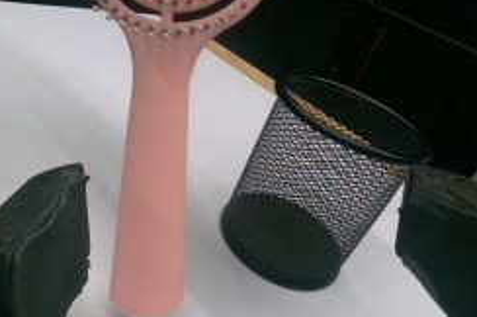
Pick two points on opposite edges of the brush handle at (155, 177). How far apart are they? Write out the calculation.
Physical size: about 10.5 cm
Endpoints: (145, 316), (165, 41)
Apparent size = sqrt((165 - 145)^2 + (316 - 41)^2) = 276 px
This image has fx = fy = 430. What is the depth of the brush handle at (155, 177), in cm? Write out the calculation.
Depth = focal length * physical size / apparent size = 430 * 10.5 / 276 = 16.4 cm
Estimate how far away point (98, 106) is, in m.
0.345
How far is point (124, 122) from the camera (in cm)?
34.0
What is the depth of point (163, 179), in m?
0.156
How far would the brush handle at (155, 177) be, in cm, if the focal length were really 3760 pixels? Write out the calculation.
Depth = focal length * physical size / apparent size = 3760 * 10.5 / 276 = 143.0 cm
